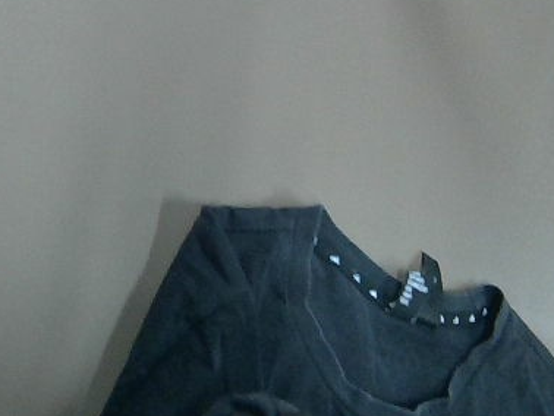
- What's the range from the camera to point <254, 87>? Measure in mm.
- It's about 420 millimetres away.
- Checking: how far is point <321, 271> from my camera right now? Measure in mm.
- 411 millimetres from the camera.
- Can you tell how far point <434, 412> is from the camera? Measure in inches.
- Close to 17 inches.
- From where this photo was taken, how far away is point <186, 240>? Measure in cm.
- Roughly 36 centimetres from the viewpoint.
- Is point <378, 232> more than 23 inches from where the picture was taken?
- no
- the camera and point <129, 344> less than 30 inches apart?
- yes
